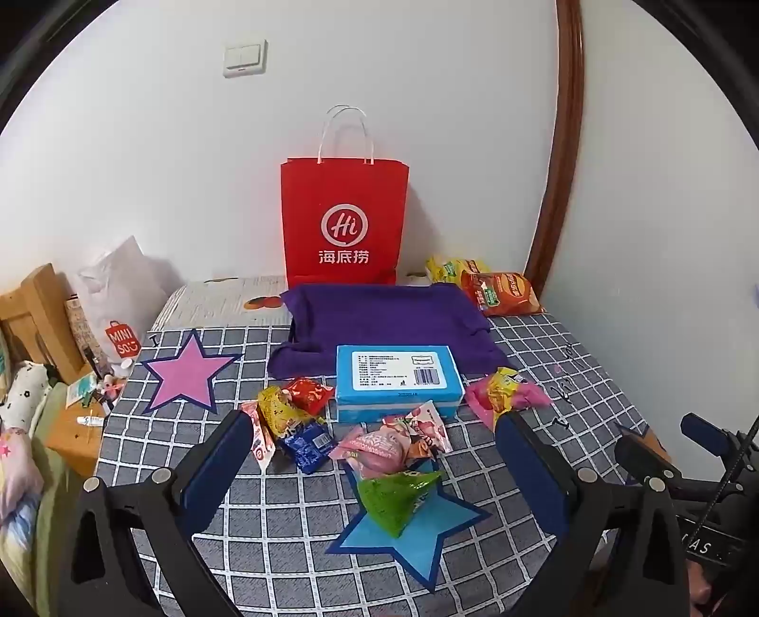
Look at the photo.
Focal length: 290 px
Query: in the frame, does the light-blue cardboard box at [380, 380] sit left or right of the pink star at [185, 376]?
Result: right
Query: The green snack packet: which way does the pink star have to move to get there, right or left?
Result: right
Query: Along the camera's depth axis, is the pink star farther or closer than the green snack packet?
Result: farther
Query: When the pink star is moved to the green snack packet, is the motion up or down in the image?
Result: down
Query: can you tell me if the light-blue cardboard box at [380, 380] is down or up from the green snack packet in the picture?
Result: up
